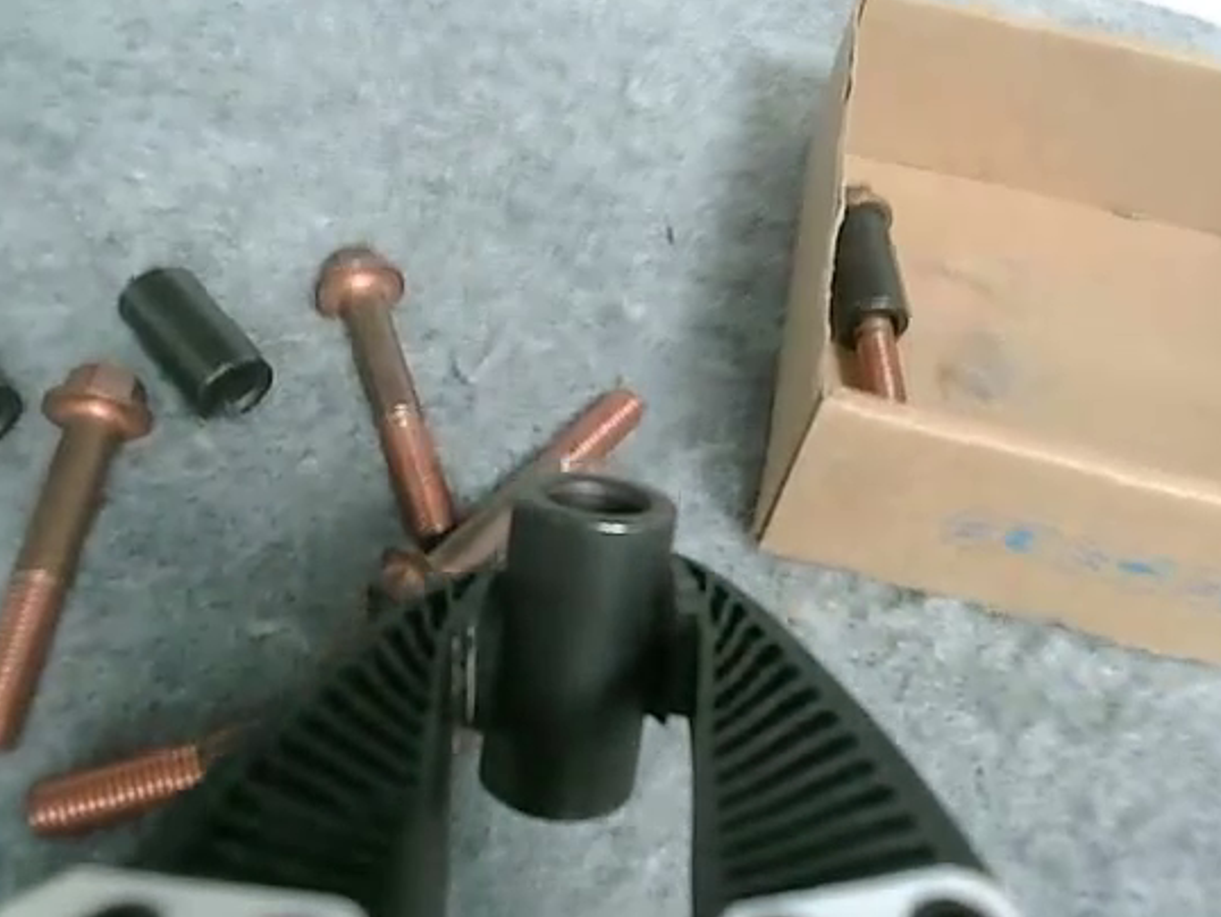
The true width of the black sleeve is 2 cm.
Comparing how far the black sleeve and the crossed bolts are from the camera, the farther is the crossed bolts.
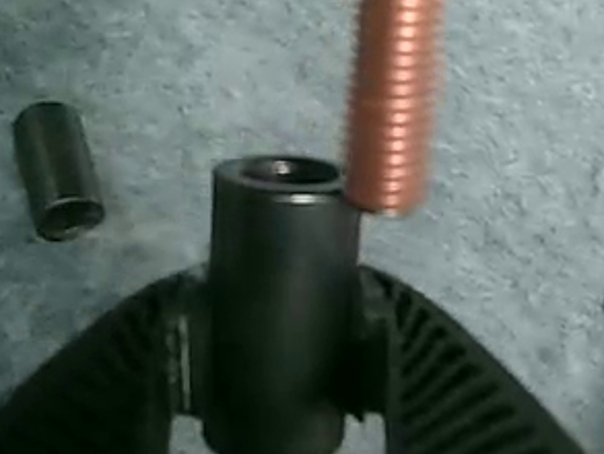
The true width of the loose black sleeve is 2 cm.
